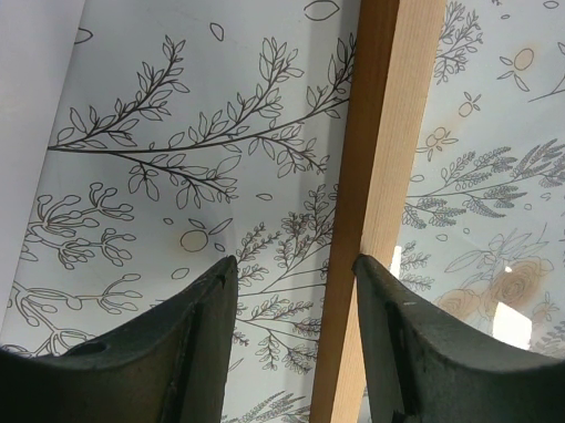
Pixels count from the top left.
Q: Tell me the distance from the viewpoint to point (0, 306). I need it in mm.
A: 134 mm
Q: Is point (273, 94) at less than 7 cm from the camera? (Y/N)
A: N
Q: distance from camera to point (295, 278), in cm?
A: 17.1 cm
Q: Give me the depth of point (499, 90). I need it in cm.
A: 15.7 cm
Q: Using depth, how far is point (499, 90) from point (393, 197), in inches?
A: 2.5 in
